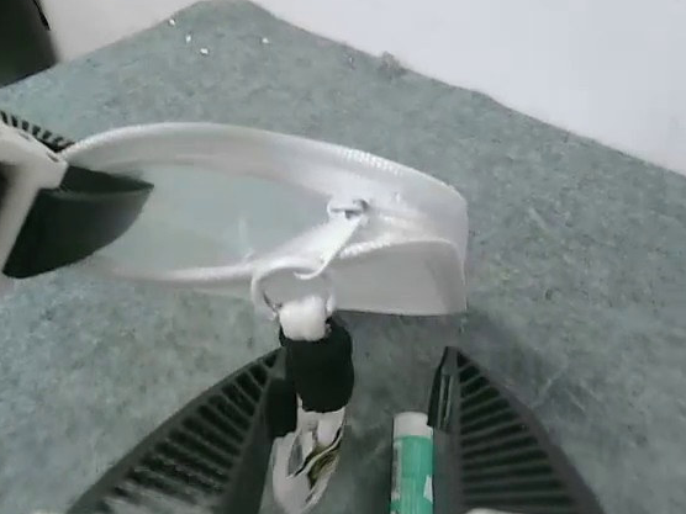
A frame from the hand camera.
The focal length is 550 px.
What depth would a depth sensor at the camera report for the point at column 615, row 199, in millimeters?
380

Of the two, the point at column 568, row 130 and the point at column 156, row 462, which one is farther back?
point at column 568, row 130

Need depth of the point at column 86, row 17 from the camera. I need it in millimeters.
1022

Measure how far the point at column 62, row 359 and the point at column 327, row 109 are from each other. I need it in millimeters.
269

